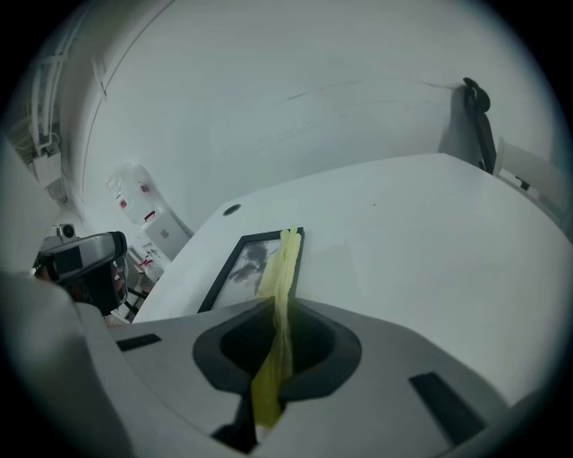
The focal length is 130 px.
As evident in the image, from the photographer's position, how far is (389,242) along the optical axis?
0.141 metres

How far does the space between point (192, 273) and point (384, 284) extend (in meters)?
0.307

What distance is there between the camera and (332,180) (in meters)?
0.337

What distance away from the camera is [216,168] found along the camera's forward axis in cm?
69.2

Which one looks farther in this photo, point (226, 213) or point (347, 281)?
point (226, 213)

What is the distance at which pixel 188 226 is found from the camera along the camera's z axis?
1020 mm

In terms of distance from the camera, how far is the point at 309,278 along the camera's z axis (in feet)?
0.482

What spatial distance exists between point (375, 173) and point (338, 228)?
230 millimetres

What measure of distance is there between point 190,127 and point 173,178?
0.387 metres

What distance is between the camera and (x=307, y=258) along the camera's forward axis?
0.556 ft

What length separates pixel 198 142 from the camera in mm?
602

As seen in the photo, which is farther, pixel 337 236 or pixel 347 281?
pixel 337 236

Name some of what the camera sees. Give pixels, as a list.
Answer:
- cloth (279, 278)

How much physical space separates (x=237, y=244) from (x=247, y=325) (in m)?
0.169

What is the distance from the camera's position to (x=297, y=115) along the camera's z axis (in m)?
0.497

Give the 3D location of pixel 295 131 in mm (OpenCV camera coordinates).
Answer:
(51, -455, 543)

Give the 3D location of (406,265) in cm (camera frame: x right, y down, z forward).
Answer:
(13.0, 3.7, 11.3)

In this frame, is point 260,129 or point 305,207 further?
point 260,129
